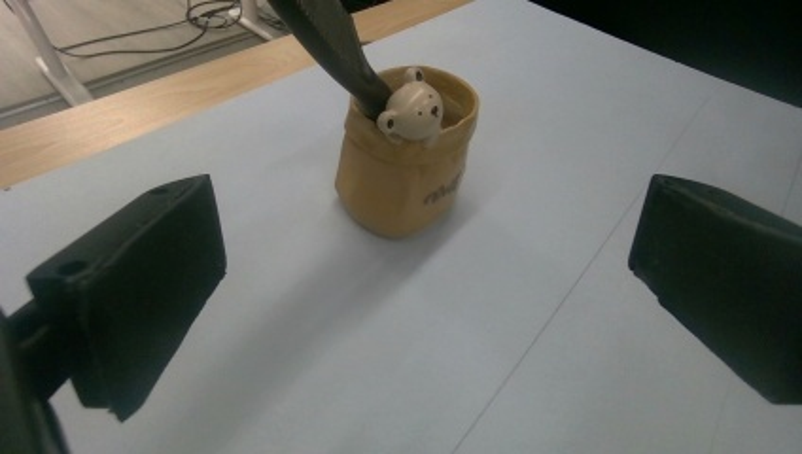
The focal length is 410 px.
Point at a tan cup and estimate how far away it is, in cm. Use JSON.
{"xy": [396, 184], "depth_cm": 22.9}
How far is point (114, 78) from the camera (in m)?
1.457
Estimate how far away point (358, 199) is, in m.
0.249
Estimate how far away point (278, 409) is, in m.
0.190
